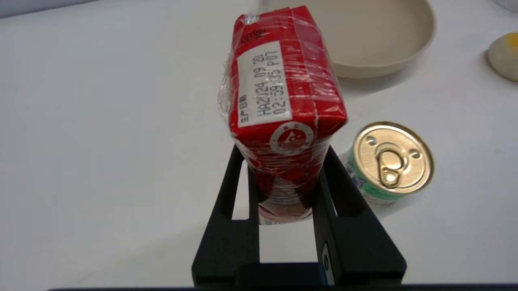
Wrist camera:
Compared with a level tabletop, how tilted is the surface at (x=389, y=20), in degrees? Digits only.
12
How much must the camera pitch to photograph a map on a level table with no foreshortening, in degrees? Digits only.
30
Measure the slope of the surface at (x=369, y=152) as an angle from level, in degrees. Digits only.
4
